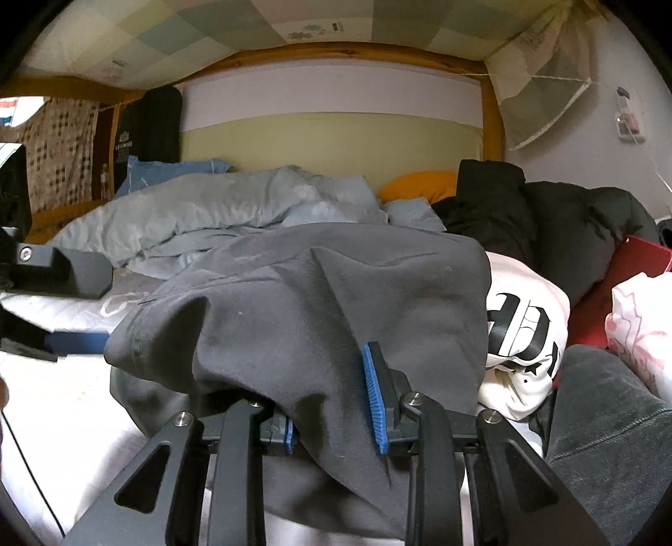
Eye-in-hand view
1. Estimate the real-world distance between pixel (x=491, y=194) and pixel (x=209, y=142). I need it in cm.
117.7 centimeters.
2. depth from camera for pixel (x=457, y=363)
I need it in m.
0.136 meters.
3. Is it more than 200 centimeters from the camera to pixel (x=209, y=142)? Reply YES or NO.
NO.
